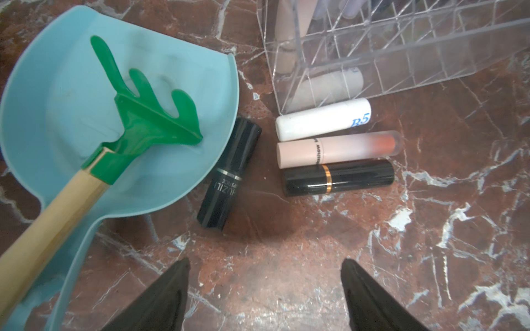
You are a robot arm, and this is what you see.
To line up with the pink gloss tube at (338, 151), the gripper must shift right.
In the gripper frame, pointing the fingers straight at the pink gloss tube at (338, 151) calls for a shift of 5 centimeters to the right and 4 centimeters up.
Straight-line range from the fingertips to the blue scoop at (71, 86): 19 centimeters.
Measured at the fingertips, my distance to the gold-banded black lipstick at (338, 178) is 8 centimeters.
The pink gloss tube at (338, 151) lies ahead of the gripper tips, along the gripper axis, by 6 centimeters.
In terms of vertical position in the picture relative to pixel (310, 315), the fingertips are further up.
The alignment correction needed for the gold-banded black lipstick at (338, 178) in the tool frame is 5 centimeters to the right and 2 centimeters up.
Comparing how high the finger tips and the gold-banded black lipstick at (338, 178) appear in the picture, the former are lower.
